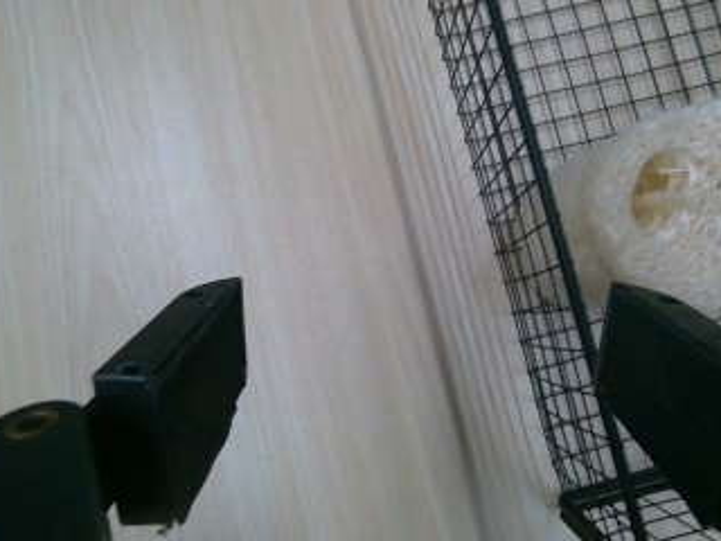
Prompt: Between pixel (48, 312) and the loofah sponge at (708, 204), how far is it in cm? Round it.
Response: 25 cm

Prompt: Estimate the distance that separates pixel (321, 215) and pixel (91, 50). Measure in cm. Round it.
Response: 13 cm

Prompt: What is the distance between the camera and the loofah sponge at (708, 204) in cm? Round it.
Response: 14 cm

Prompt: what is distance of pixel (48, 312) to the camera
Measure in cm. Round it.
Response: 22 cm

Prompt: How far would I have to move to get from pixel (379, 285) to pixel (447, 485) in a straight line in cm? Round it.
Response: 9 cm

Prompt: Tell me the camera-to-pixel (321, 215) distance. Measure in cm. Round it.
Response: 22 cm

